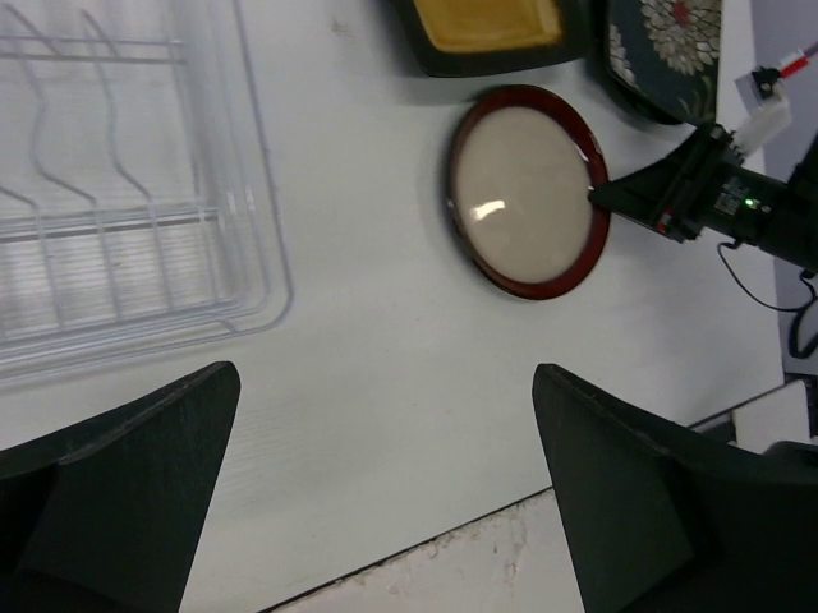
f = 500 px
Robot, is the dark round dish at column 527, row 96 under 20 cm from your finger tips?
no

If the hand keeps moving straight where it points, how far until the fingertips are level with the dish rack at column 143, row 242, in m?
approx. 0.167 m

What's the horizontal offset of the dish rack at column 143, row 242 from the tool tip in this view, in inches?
left: 6.7 in

